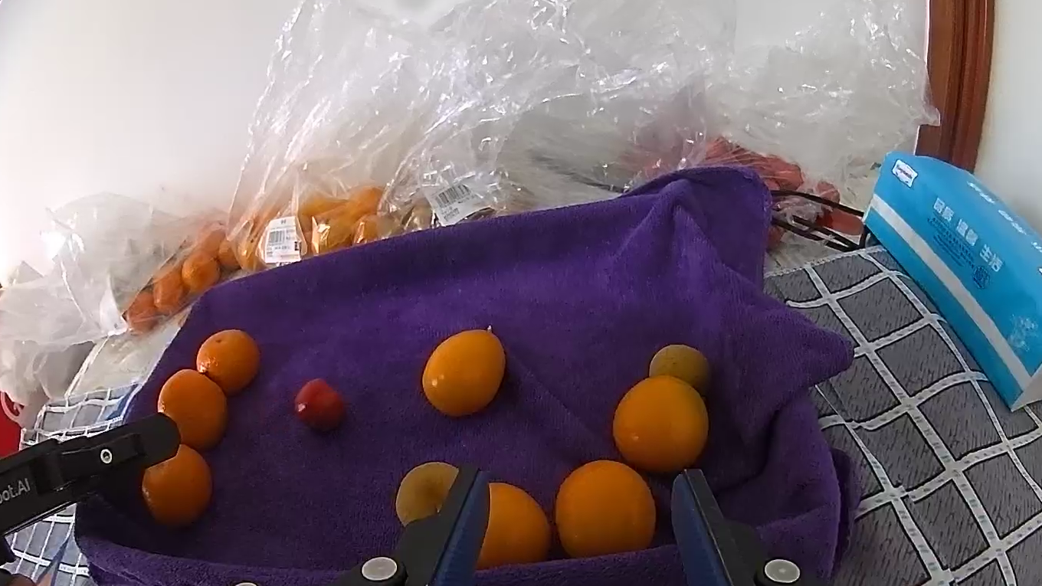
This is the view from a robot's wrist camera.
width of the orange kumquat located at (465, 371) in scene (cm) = 3.4
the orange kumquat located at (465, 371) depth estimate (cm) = 18.6
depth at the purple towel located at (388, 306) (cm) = 26.1
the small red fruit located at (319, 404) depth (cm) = 19.0
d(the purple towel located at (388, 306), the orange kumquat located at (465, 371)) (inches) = 4.2
